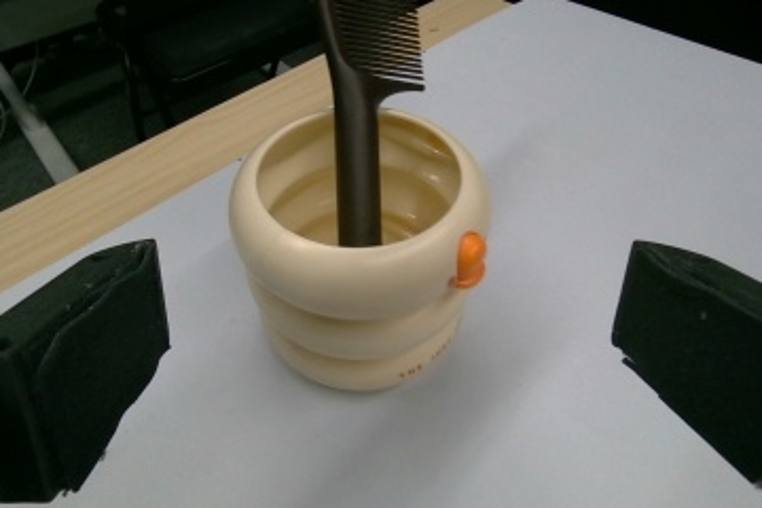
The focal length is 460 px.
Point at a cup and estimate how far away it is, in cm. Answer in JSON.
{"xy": [365, 255], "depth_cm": 15.2}
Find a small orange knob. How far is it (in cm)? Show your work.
Location: (470, 259)
Endpoints: (466, 287), (476, 233)
Apparent size = √((476 − 466)² + (287 − 233)²) = 55 px
True size ≈ 2.0 cm
Depth = focal length × true size / apparent size = 460 × 2.0 / 55 = 16.7 cm
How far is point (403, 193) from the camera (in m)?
0.237
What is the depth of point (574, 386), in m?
0.221
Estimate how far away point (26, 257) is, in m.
0.305
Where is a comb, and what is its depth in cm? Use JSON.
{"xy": [365, 109], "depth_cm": 18.5}
